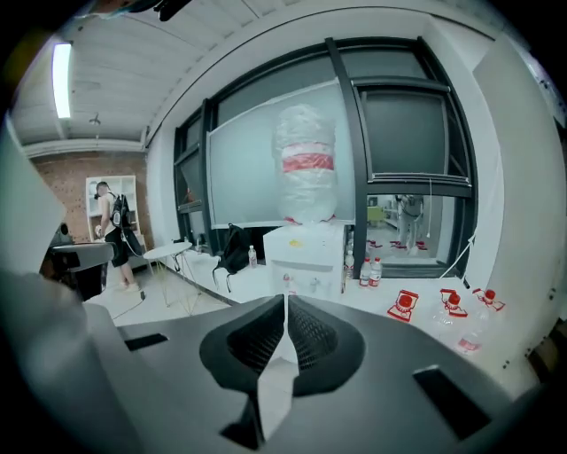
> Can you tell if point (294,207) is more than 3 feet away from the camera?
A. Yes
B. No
B.
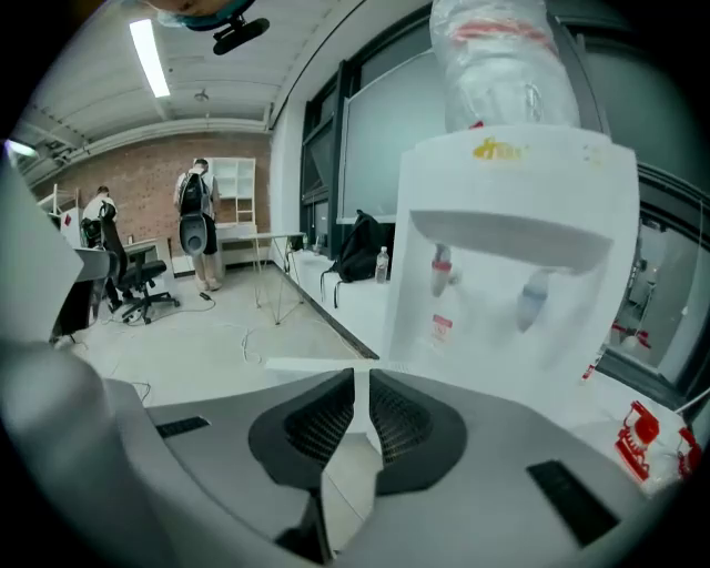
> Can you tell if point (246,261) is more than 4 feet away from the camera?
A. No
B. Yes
B.
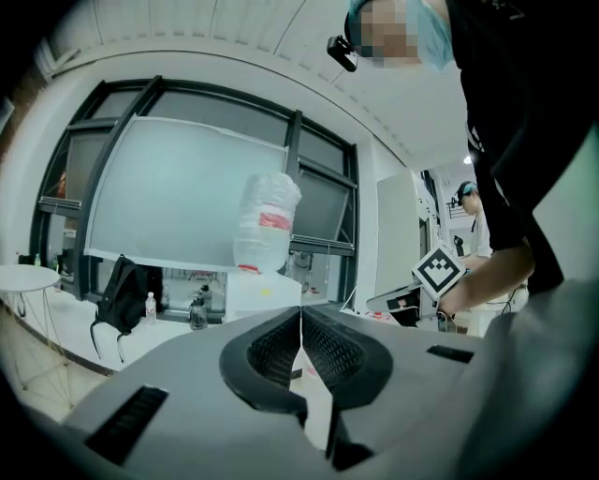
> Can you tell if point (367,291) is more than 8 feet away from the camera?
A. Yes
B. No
B.
